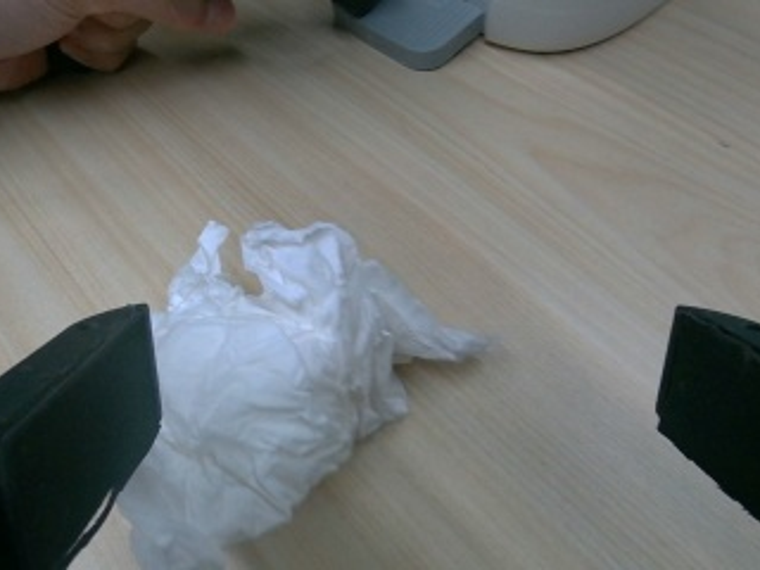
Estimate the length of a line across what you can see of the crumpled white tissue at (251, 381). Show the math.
True span ≈ 7.5 cm
Edge pixels: (170, 288), (332, 474)
Span in the image = √((332 - 170)² + (474 - 288)²) = 247 px
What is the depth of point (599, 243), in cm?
18.4
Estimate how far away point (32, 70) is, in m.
0.220
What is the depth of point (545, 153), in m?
0.205
